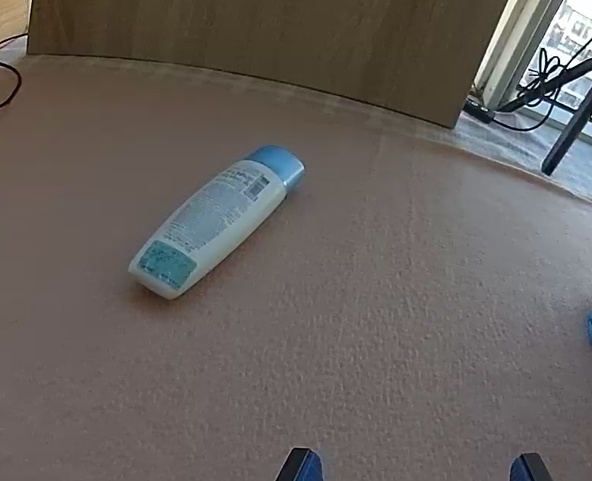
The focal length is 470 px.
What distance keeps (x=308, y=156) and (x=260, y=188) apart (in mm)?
98

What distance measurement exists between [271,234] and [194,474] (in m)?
0.166

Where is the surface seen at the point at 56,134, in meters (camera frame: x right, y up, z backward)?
(-0.221, 0.104, -0.381)

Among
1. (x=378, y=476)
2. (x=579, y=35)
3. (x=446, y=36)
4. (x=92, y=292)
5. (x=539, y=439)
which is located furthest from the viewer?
(x=579, y=35)

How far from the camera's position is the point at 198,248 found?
267 mm

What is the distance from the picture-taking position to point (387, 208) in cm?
35.6

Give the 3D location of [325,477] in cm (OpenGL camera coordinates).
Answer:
(1.0, -11.0, -19.9)

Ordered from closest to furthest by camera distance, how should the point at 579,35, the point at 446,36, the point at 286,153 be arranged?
the point at 286,153 → the point at 446,36 → the point at 579,35

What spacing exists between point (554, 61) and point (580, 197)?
18.8 centimetres

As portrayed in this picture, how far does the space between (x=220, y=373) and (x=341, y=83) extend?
354mm

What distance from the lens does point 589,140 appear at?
566 mm

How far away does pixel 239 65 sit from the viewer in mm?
494

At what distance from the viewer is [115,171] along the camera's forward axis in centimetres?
34.7

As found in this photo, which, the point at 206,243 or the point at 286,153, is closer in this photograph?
the point at 206,243

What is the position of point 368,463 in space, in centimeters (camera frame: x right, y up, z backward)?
(3.2, -10.7, -20.5)

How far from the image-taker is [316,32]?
0.462 meters

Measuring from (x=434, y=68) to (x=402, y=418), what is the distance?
1.214 feet

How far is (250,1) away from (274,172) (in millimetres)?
253

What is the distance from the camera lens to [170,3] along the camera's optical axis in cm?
46.8

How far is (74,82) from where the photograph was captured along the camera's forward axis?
457mm

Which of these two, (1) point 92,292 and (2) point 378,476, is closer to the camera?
(2) point 378,476

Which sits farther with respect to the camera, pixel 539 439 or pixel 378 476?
pixel 539 439

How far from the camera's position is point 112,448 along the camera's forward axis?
0.646ft
